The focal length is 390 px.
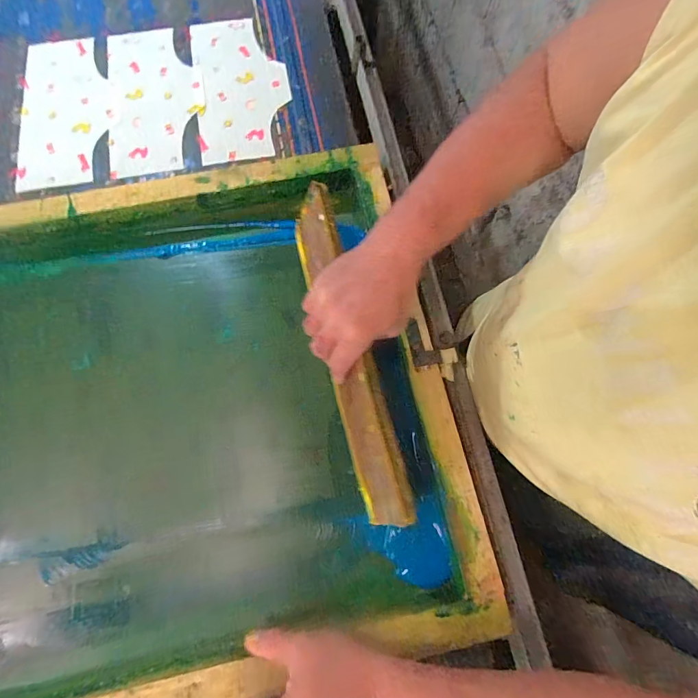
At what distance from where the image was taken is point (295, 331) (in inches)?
20.20

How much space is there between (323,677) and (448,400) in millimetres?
290

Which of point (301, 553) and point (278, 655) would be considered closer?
point (278, 655)

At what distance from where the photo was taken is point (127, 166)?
1.970 feet

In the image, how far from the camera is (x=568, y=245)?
0.302m

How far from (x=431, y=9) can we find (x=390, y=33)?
17.6 cm

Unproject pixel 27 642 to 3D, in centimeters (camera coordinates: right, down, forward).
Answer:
(-34.8, 31.8, 41.7)

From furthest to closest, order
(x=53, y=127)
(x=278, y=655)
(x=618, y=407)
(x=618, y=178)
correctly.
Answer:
(x=53, y=127) > (x=278, y=655) > (x=618, y=407) > (x=618, y=178)

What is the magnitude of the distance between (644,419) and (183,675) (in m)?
0.468

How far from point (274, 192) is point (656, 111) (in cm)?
45.3

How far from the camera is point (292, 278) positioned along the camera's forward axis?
0.543 metres

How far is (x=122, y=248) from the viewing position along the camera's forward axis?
54.9cm

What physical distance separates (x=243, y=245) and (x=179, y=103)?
29.5cm

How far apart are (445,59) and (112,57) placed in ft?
3.707

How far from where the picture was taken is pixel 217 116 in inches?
24.91

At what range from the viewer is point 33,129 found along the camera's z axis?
62.5 centimetres

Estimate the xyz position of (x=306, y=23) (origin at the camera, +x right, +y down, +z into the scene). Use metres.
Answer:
(-0.078, -0.589, 0.698)

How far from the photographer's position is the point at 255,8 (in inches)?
27.97

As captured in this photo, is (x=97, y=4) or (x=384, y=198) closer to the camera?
(x=384, y=198)

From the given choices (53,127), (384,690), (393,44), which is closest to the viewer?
(384,690)

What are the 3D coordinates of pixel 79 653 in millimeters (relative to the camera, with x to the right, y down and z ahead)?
(-289, 328, 415)

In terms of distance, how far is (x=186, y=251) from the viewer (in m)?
0.552

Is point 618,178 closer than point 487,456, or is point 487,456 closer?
point 618,178
